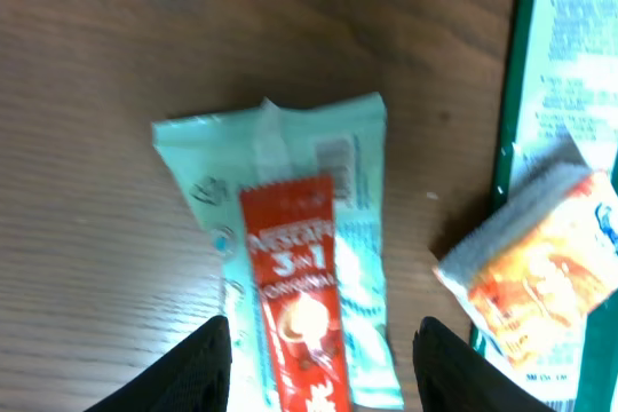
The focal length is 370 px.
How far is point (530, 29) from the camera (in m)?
0.154
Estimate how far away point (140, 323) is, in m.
0.153
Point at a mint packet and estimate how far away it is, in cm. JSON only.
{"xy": [229, 152], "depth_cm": 12.8}
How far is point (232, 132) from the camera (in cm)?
13.1
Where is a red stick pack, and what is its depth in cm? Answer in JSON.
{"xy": [287, 207], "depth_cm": 12.9}
